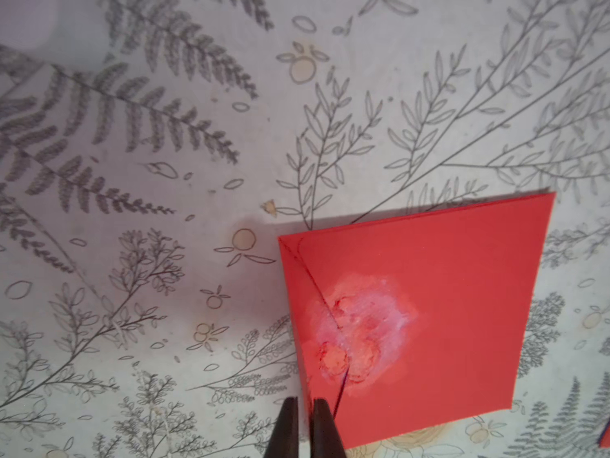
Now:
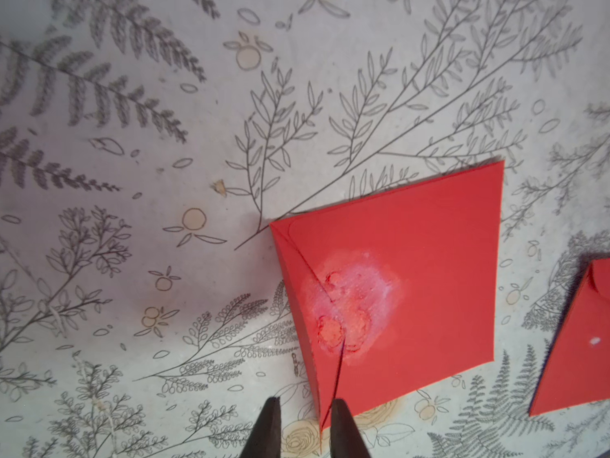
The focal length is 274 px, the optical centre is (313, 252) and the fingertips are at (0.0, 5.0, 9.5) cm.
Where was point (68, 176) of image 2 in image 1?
[127, 201]
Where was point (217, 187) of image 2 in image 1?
[267, 207]
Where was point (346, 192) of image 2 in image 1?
[402, 209]
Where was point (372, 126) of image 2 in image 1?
[437, 135]
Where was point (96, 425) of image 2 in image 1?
[153, 427]
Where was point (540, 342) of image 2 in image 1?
out of view
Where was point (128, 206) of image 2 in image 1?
[182, 228]
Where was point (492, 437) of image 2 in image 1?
out of view
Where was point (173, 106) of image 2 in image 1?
[225, 126]
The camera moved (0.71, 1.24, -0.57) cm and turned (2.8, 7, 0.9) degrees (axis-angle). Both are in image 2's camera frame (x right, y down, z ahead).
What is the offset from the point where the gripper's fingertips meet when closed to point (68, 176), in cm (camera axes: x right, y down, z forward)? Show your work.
In image 1: (127, 201)
Lens distortion: small
Without the rotation = (127, 201) rotated by (-2.8, -7, -0.9) degrees = (74, 214)
Shift in y = 214 - 176 = 38 px
Pixels from centre = 214 - 252 = -38 px
Depth = (focal length · move down - pixels from centre · move ahead) / shift = (274 · 1.24 - (-38) · (-0.57)) / 38 = (339.76 - 21.66) / 38 = 318.1 / 38 = 8.4 cm
Right of the camera = (x - centre x) · depth / focal length = (68 - 313) · 8.4 / 274 = -7.5 cm
Down from the camera = (y - centre y) · depth / focal length = (176 - 252) · 8.4 / 274 = -2.3 cm
Offset = (right, down, depth) - fingertips = (-7.5, -2.3, 8.4) - (0.0, 5.0, 9.5) = (-7.5, -7.3, -1.1) cm
Is that point where the fingertips would close? no
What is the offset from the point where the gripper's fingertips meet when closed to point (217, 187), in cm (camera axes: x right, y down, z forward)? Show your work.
In image 1: (267, 207)
Lens distortion: small
Without the rotation = (267, 207) rotated by (-2.8, -7, -0.9) degrees = (231, 221)
Shift in y = 221 - 187 = 34 px
Pixels from centre = 221 - 252 = -31 px
Depth = (focal length · move down - pixels from centre · move ahead) / shift = (274 · 1.24 - (-31) · (-0.57)) / 34 = (339.76 - 17.67) / 34 = 322.09 / 34 = 9.5 cm
Right of the camera = (x - centre x) · depth / focal length = (217 - 313) · 9.5 / 274 = -3.3 cm
Down from the camera = (y - centre y) · depth / focal length = (187 - 252) · 9.5 / 274 = -2.3 cm
Offset = (right, down, depth) - fingertips = (-3.3, -2.3, 9.5) - (0.0, 5.0, 9.5) = (-3.3, -7.3, 0.0) cm
Is that point where the fingertips would close? no
